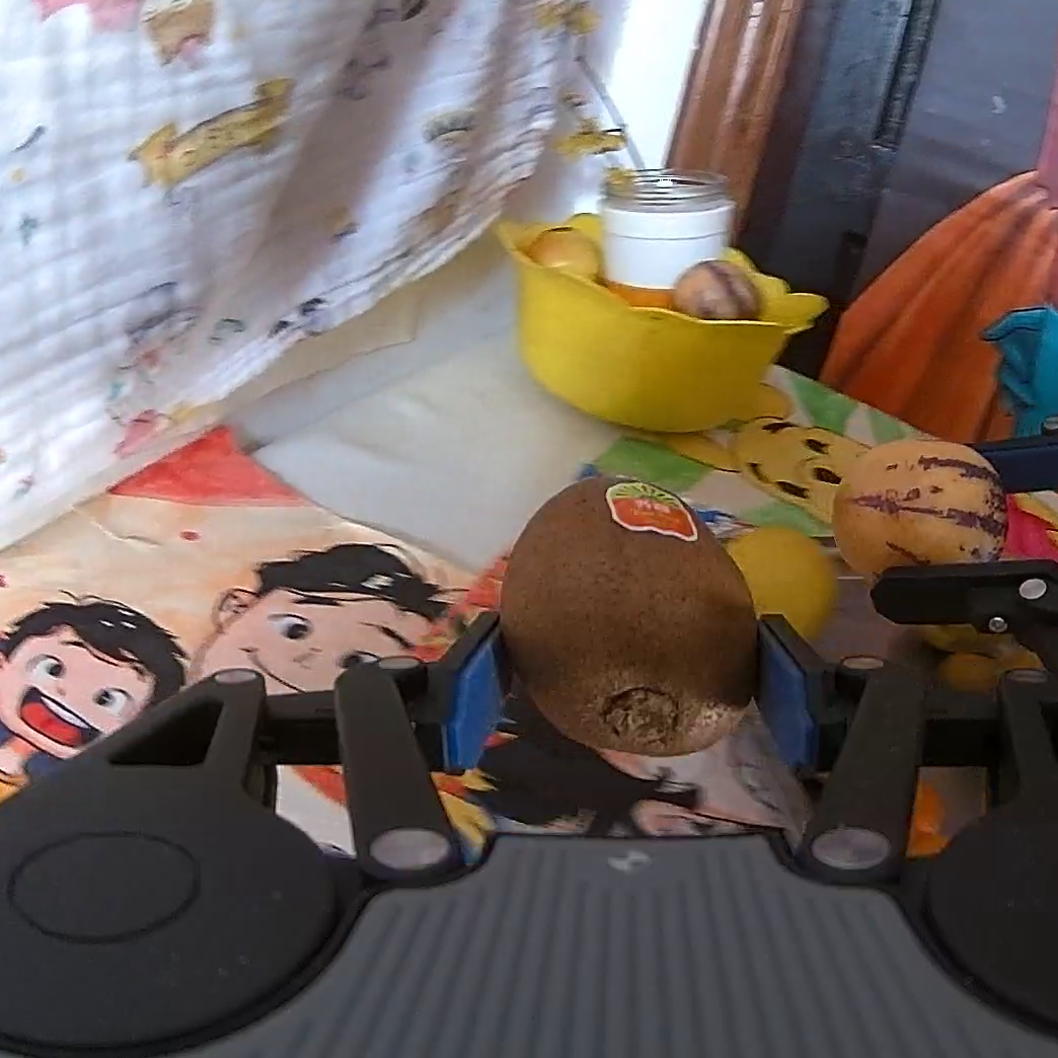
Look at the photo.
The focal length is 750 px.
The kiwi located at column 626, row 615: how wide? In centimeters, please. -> Probably around 5 cm.
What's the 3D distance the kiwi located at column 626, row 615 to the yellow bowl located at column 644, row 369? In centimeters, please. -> The distance is about 32 cm.
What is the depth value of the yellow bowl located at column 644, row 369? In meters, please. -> I'd estimate 0.43 m.
